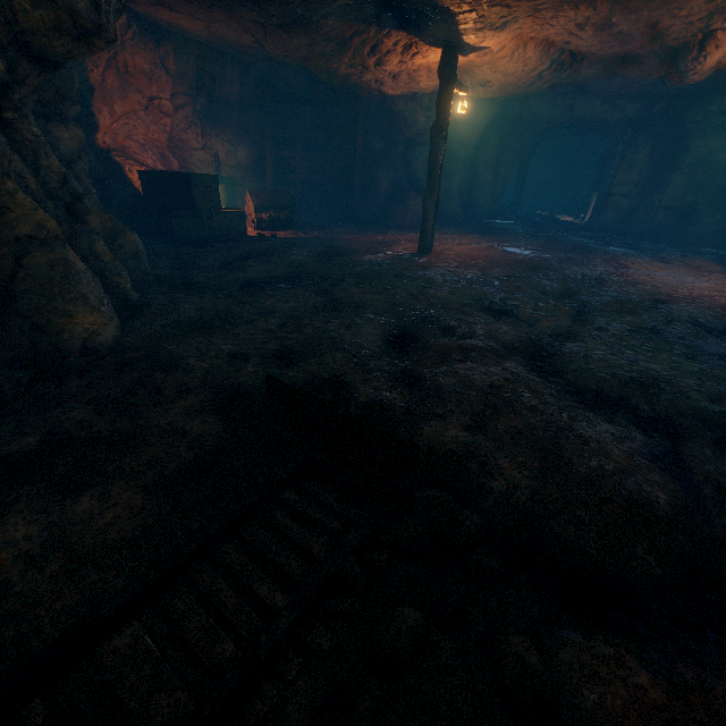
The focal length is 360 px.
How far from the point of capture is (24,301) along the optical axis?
3.79m

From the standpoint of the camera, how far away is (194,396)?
11.8ft

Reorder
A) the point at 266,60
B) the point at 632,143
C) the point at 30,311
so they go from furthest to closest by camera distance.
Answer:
the point at 632,143
the point at 266,60
the point at 30,311

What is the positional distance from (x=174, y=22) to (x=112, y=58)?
187 centimetres

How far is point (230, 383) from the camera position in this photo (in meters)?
3.82

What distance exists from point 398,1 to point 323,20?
1.55m

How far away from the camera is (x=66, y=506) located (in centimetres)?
236

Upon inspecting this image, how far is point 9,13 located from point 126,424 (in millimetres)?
4780

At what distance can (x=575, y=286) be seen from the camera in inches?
323

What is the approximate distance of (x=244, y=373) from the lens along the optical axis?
158 inches

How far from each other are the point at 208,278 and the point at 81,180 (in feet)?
10.2

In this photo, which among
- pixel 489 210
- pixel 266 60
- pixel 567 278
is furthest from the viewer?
pixel 489 210

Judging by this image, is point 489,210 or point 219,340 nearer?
point 219,340

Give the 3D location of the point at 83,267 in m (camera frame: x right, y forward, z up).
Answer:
(-3.77, 4.89, 1.29)

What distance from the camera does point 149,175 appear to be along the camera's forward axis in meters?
10.0

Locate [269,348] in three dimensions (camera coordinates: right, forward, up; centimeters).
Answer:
(-121, 468, 18)

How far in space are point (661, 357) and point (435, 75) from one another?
1100cm

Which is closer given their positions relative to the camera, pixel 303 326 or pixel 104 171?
pixel 303 326

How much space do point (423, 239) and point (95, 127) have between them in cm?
995

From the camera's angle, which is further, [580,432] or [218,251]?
[218,251]

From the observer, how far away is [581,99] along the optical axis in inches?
599

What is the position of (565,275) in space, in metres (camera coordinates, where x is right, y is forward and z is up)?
(5.04, 9.04, 2.19)

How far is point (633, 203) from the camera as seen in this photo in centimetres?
1580
